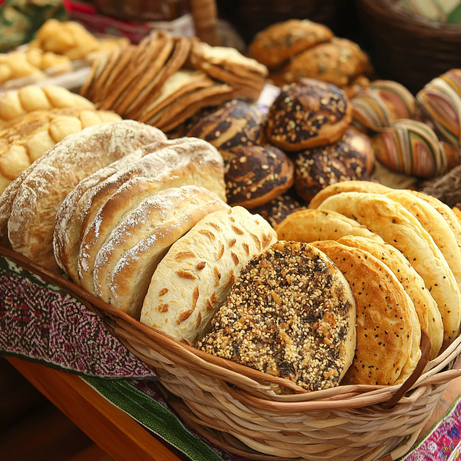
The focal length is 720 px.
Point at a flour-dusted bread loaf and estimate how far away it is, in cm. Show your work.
Location: (141, 187)
Opposite edges: (80, 238), (210, 145)
Apparent size = √((210 − 80)² + (238 − 145)²) = 160 px
Real size ≈ 14.2 cm
Depth = focal length × real size ÷ apparent size = 720 × 14.2 ÷ 160 = 63.9 cm
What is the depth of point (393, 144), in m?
0.996
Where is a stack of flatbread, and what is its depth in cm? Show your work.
Location: (170, 79)
Opposite edges: (83, 85), (266, 73)
Apparent size = √((266 − 83)² + (85 − 73)²) = 183 px
Real size ≈ 24.3 cm
Depth = focal length × real size ÷ apparent size = 720 × 24.3 ÷ 183 = 95.6 cm
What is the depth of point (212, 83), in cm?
94.7
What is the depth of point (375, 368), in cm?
58.0
